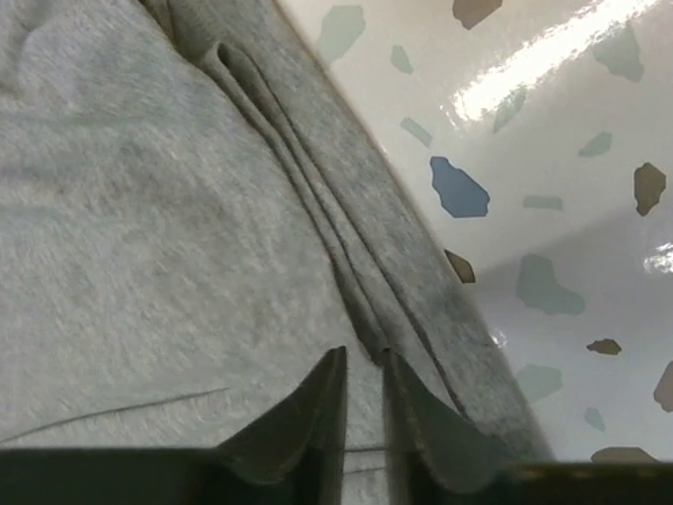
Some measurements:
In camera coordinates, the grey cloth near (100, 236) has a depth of 21.5 centimeters.
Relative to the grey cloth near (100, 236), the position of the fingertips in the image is lower.
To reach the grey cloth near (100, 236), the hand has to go left.
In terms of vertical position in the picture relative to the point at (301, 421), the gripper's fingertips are further up.
